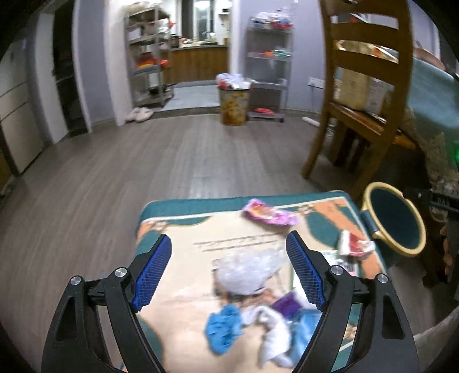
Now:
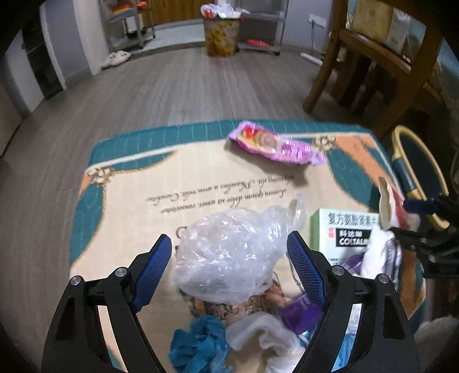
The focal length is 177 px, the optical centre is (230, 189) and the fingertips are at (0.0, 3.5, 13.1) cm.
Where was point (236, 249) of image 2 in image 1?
[248, 267]
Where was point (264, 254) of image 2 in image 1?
[264, 270]
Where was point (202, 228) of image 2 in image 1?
[229, 259]
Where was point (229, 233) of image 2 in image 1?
[244, 259]
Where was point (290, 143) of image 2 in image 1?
[280, 212]
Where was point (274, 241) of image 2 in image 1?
[267, 266]
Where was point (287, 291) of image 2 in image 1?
[275, 295]
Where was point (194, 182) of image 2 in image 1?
[223, 235]
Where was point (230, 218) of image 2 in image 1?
[244, 253]
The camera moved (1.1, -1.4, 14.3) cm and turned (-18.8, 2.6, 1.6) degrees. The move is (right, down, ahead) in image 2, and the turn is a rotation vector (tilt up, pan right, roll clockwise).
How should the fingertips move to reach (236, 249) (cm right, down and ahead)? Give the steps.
In image 1: (248, 267)
Lens distortion: too large to triangulate
Estimated depth ≈ 13.9 cm
Right of the camera ≈ 0.5 cm
Down from the camera ≈ 4.9 cm
Offset = (right, down, depth) − fingertips = (0.5, 4.9, 13.9) − (0.0, 3.5, 13.1) = (0.5, 1.4, 0.8) cm
Would the fingertips close on that exact spot? maybe
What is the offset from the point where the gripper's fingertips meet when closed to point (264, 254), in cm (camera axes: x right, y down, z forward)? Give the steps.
In image 1: (264, 270)
Lens distortion: too large to triangulate
Estimated depth ≈ 14.0 cm
Right of the camera ≈ 2.9 cm
Down from the camera ≈ 5.5 cm
Offset = (right, down, depth) − fingertips = (2.9, 5.5, 14.0) − (0.0, 3.5, 13.1) = (2.9, 2.0, 0.9) cm
Would the fingertips close on that exact spot? no
